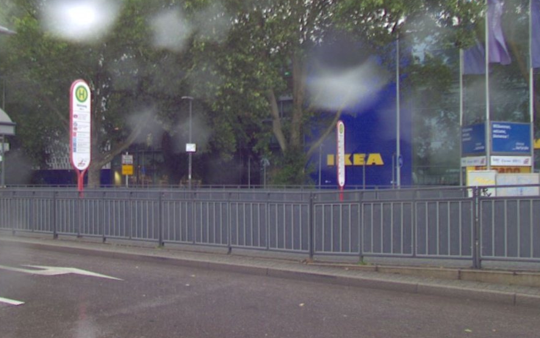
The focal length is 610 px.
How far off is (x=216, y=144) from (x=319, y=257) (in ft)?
134

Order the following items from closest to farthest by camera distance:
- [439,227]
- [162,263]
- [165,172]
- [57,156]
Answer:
[439,227]
[162,263]
[165,172]
[57,156]

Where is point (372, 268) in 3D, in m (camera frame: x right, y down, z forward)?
(1.27, 1.24, 8.18)

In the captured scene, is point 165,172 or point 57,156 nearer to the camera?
point 165,172

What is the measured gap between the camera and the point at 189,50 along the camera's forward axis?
34.7 metres

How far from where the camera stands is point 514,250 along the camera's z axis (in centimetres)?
751

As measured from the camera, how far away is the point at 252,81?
1281 inches

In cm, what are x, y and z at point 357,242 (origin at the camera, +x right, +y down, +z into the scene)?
(112, 95, 845)

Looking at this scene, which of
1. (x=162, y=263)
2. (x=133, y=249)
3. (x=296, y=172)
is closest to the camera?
(x=162, y=263)

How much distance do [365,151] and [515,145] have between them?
2914cm

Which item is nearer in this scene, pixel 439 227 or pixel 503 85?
pixel 439 227

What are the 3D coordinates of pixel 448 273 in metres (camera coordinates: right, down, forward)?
(2.07, 1.21, 7.73)

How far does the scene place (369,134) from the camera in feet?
201

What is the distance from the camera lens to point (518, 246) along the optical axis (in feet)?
24.6

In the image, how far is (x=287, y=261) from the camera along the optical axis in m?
8.80

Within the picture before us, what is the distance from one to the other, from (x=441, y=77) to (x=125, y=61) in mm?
21284

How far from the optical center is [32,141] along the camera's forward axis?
48.0m

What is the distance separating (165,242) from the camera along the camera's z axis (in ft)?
33.2

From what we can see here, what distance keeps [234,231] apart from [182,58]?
27279mm

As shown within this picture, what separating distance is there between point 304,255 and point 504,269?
2.60 meters

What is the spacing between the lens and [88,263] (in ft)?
32.0

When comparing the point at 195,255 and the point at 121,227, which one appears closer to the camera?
the point at 195,255

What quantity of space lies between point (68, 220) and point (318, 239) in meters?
5.31
